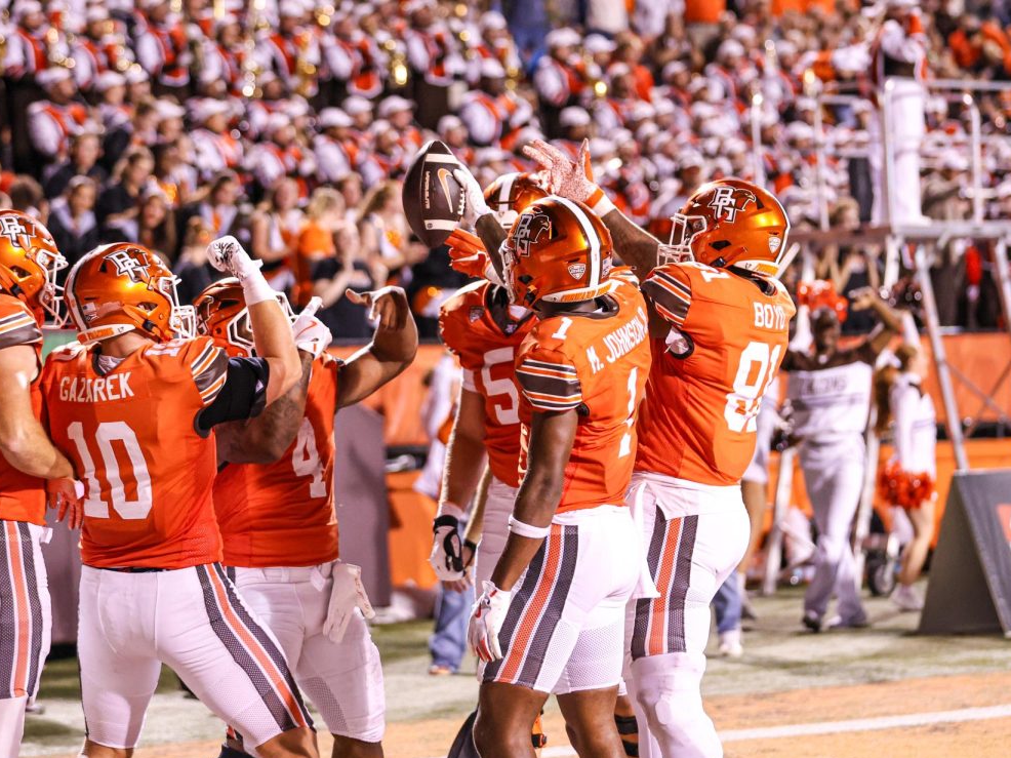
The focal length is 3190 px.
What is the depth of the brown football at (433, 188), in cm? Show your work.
Endpoints: (426, 142), (442, 245)
Actual size ~ 38.7 cm
Size in pixels = sqrt((442 - 426)**2 + (245 - 142)**2) = 104 px
Distance from the camera = focal length * actual size / size in pixels = 3190 * 38.7 / 104 = 1187.0 cm
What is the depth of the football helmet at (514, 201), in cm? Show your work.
Endpoints: (494, 210), (536, 174)
Actual size ~ 21.5 cm
Size in pixels = sqrt((536 - 494)**2 + (210 - 174)**2) = 55 px
Distance from the camera = focal length * actual size / size in pixels = 3190 * 21.5 / 55 = 1247.0 cm
